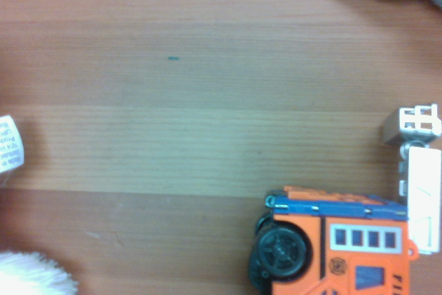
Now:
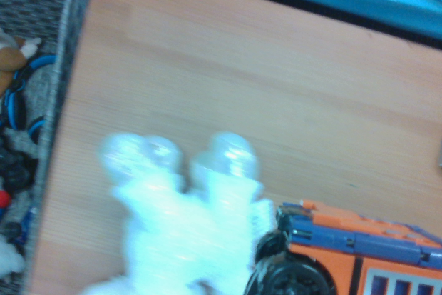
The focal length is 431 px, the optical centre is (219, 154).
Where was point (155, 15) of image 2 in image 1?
out of view
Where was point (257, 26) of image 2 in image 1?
out of view
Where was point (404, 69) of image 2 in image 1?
out of view
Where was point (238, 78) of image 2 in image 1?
out of view
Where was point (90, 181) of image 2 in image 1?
out of view
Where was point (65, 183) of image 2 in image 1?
out of view
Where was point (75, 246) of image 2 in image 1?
out of view
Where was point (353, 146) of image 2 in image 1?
out of view
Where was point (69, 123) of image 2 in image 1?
out of view
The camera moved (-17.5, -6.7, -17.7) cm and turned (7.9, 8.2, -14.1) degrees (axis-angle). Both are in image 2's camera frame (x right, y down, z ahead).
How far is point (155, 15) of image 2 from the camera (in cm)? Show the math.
In image 1: out of view, so can't triangulate
Depth ≈ 40.9 cm
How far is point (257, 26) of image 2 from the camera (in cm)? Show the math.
In image 1: out of view, so can't triangulate
Depth ≈ 41.6 cm
